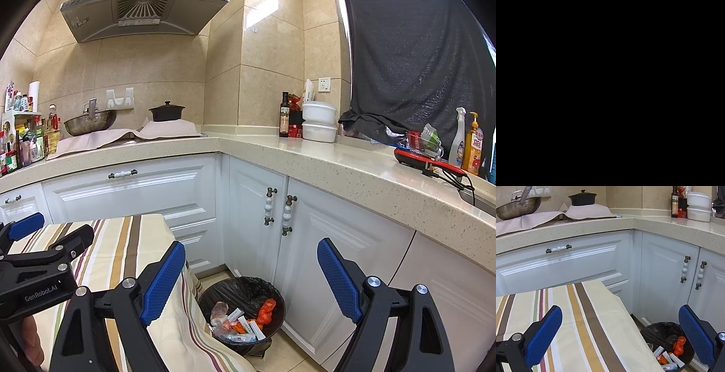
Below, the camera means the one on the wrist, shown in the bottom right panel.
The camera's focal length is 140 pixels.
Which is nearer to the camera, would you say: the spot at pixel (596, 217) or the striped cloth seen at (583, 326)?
The striped cloth seen at (583, 326).
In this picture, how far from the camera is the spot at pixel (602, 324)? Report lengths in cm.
Roughly 36.2 centimeters.
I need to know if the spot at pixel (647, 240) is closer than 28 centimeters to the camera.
No.
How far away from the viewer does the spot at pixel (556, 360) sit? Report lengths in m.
Roughly 0.262 meters.
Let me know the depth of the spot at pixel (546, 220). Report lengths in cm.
Roughly 56.1 centimeters.
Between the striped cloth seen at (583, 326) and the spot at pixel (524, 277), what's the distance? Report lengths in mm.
Roughly 409 millimeters.
